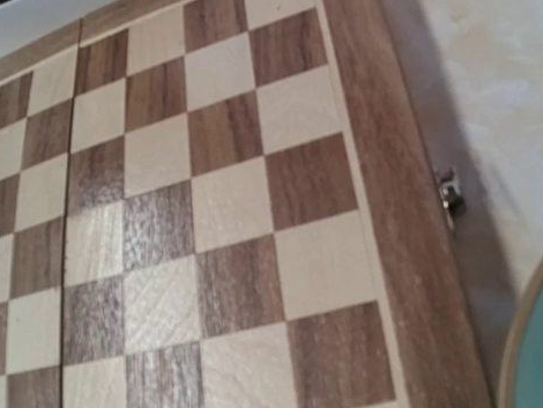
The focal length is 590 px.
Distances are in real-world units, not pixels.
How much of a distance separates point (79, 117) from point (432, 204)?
0.162 metres

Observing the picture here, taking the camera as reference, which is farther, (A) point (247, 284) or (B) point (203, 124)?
(B) point (203, 124)

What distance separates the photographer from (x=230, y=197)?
8.26 inches

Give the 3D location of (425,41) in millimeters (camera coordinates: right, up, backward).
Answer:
(64, 67, -234)

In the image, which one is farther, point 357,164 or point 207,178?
point 207,178

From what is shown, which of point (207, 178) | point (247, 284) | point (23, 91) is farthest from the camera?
point (23, 91)

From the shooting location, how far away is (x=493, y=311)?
7.20 inches

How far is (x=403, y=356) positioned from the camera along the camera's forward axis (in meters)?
0.166

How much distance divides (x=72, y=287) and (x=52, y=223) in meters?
0.033

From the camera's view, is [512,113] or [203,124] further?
[203,124]

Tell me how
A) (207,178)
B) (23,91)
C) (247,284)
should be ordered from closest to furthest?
1. (247,284)
2. (207,178)
3. (23,91)

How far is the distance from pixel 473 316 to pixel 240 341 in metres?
0.073

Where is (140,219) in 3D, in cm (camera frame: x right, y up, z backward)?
(-5.0, -0.6, -22.1)

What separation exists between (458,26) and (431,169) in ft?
0.264

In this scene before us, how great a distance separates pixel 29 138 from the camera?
26.6cm

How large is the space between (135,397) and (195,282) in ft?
0.144

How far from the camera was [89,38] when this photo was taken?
0.913 ft

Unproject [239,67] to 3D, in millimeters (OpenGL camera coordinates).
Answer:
(-13, 55, -233)

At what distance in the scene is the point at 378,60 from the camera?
20.9 cm

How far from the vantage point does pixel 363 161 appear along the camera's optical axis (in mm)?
196

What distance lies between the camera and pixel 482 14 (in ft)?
0.750

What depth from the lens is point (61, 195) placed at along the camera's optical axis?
24.2cm

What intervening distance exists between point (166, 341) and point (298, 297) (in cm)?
4.8
